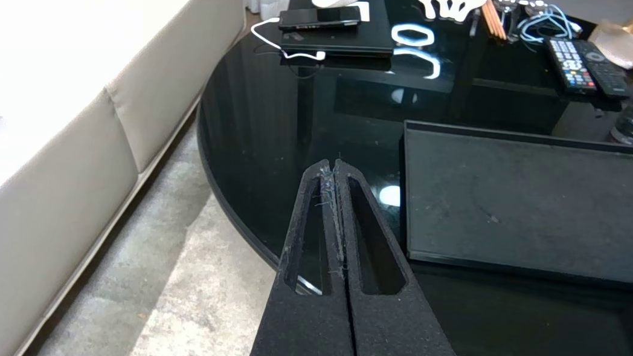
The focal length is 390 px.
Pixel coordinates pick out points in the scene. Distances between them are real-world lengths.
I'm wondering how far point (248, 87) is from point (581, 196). It's about 20.9 inches.
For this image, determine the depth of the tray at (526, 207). I'd say 20.0 inches.
